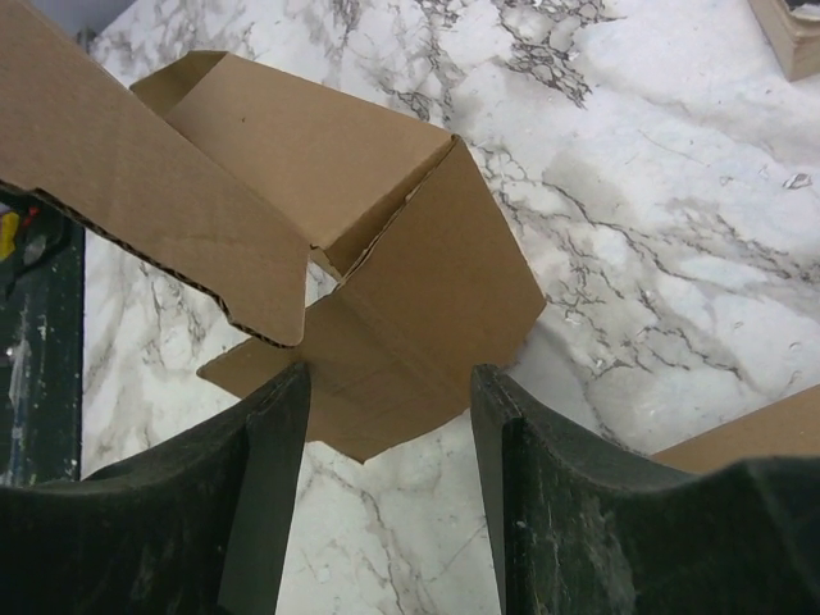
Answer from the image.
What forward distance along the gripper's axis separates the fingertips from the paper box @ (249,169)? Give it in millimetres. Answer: 65 millimeters
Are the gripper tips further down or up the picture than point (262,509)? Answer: up
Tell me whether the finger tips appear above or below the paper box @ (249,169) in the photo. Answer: below
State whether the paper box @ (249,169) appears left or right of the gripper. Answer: left
